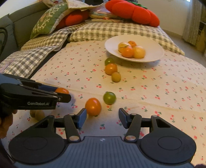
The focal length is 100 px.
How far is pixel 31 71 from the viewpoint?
309mm

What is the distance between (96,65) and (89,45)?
0.158m

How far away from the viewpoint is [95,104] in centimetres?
18.3

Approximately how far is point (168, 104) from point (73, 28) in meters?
0.634

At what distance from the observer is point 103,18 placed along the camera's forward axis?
0.556m

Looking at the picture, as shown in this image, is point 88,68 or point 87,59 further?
point 87,59

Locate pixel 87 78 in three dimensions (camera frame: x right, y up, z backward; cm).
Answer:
(-4.3, 2.8, -27.2)

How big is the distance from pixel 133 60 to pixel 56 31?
50.1 cm

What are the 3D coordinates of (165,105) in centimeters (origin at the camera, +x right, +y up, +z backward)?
(14.8, -4.2, -18.9)

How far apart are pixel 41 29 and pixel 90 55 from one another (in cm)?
43.0

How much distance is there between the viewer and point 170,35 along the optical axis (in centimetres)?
154.7

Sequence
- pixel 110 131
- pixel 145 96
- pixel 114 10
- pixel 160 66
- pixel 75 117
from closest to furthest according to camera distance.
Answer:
pixel 75 117
pixel 110 131
pixel 145 96
pixel 160 66
pixel 114 10

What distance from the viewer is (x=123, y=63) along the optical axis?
30.0 cm

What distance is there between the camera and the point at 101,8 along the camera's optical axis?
534mm

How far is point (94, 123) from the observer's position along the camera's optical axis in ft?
0.597

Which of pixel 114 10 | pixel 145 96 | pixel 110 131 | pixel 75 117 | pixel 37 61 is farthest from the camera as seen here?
pixel 114 10

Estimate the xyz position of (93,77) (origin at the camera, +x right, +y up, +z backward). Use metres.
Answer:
(-0.024, 0.029, -0.271)

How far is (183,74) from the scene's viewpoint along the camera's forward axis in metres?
0.251

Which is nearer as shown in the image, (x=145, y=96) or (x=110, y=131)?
(x=110, y=131)

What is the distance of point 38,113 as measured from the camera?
0.597 feet

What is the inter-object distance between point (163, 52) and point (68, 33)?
0.455 meters

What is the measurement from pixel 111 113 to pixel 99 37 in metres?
0.378
